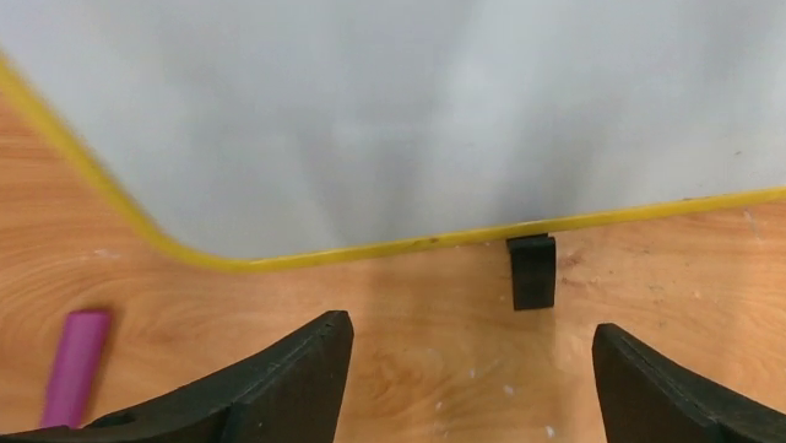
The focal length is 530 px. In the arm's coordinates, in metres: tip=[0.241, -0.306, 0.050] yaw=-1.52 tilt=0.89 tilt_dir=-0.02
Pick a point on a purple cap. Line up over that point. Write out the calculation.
Purple cap: at (86, 327)
Spot straight below the gripper: (463, 320)
Gap right in the picture ≈ -0.122 m
Gap up in the picture ≈ -0.003 m
Picture right, in the arm's axes = (cos(yaw), sin(yaw)) = (cos(-1.52), sin(-1.52)) = (0.051, -0.999)
Picture up, in the arm's axes = (-sin(yaw), cos(yaw)) = (0.999, 0.051)
Move = gap right * picture right + gap up * picture up = -0.122 * (0.051, -0.999) + (-0.003) * (0.999, 0.051) = (-0.009, 0.122) m
Target = tip + move = (0.241, -0.306) + (-0.009, 0.122) = (0.232, -0.184) m
Distance to move = sqrt((-0.009)^2 + 0.122^2) = 0.122 m
Lined up already (within 0.02 m)? 0.122 >= 0.02, so no
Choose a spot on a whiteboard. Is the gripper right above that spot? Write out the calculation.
Whiteboard: at (316, 107)
Spot straight below the gripper: (463, 320)
Gap right in the picture ≈ -0.036 m
Gap up in the picture ≈ 0.050 m
Picture right, in the arm's axes = (cos(yaw), sin(yaw)) = (cos(-1.52), sin(-1.52)) = (0.051, -0.999)
Picture up, in the arm's axes = (-sin(yaw), cos(yaw)) = (0.999, 0.051)
Move = gap right * picture right + gap up * picture up = -0.036 * (0.051, -0.999) + 0.050 * (0.999, 0.051) = (0.048, 0.039) m
Target = tip + move = (0.241, -0.306) + (0.048, 0.039) = (0.289, -0.267) m
Distance to move = sqrt(0.048^2 + 0.039^2) = 0.062 m
Lined up (within 0.02 m)? 0.062 >= 0.02, so no
